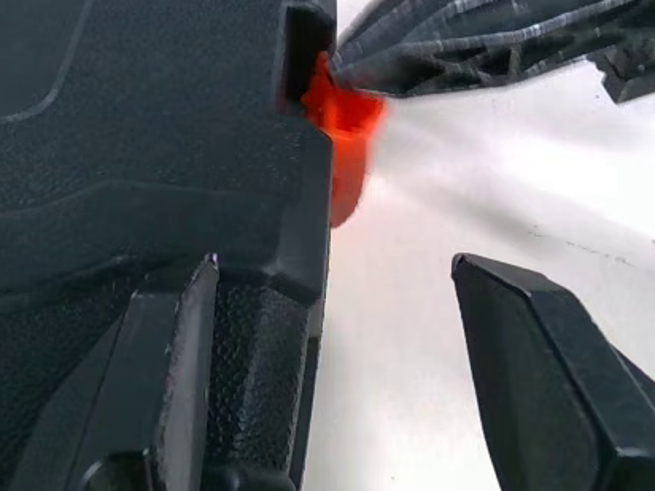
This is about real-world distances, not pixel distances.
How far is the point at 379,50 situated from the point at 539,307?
80 millimetres

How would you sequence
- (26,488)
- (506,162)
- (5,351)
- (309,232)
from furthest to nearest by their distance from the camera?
(506,162)
(309,232)
(5,351)
(26,488)

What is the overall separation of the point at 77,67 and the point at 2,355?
6.3 cm

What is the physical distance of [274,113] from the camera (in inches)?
4.96

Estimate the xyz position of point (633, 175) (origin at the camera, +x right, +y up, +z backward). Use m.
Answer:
(0.099, 0.023, -0.210)

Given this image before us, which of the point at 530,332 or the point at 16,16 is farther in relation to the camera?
the point at 16,16

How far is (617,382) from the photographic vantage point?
2.69 inches

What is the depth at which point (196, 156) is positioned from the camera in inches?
4.64

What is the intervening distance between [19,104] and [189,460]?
0.262 ft

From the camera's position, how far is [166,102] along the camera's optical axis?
0.406 ft

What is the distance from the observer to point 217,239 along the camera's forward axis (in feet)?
0.36

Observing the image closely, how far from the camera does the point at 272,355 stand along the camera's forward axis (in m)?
0.10

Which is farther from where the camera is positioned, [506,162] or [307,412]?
[506,162]

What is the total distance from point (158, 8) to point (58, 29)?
2.2 centimetres

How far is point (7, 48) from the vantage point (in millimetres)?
125

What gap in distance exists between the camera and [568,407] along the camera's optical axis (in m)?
0.07

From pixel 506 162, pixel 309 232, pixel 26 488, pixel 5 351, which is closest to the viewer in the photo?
pixel 26 488

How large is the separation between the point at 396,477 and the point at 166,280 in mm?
80

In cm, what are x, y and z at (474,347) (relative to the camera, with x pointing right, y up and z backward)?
(2.3, -1.6, -10.1)

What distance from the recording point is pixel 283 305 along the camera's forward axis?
4.20 inches

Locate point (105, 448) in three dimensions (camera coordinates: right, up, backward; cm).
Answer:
(-2.2, -2.0, -6.0)

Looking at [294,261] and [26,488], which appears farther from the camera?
[294,261]

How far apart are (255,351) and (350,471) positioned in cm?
5.9
